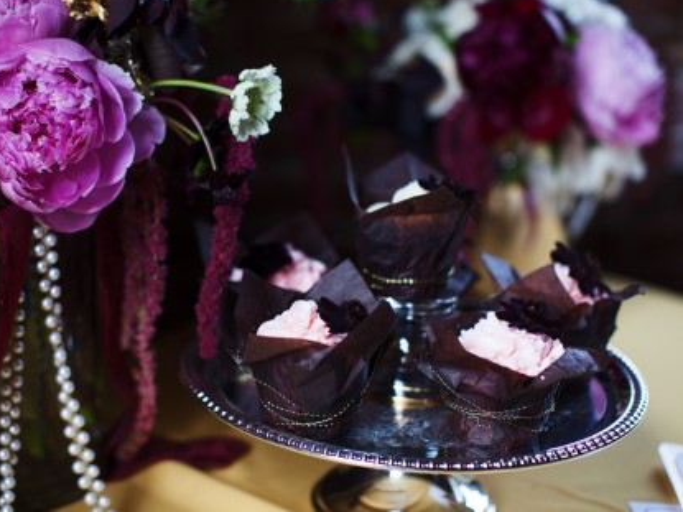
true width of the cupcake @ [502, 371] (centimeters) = 9.2
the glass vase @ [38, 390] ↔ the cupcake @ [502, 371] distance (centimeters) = 28.5
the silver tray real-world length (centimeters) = 24.8
